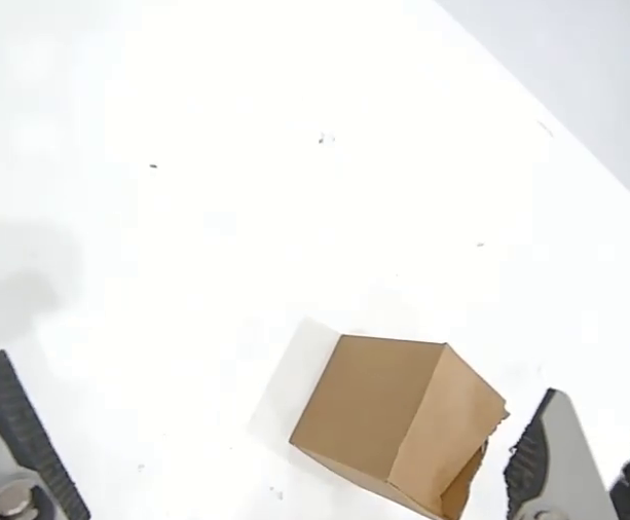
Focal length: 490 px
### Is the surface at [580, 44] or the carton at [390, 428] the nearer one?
The carton at [390, 428].

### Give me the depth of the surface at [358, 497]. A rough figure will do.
32 cm.

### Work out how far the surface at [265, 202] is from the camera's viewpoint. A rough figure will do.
29 cm.

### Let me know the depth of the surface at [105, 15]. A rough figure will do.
24 cm.

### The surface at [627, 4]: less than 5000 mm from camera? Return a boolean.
True

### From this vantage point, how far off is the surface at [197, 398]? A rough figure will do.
25 cm.

